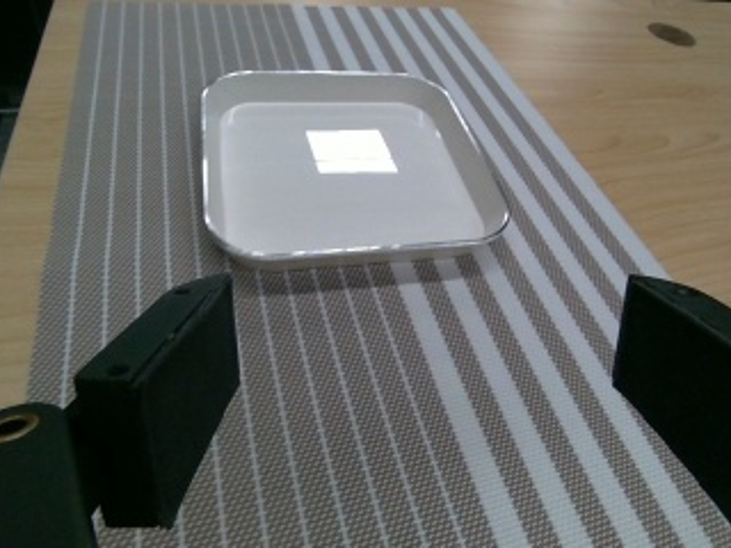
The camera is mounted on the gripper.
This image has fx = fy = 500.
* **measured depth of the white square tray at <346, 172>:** 28.2 cm
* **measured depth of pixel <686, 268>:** 26.8 cm
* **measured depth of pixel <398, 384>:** 20.3 cm
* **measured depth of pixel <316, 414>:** 19.1 cm
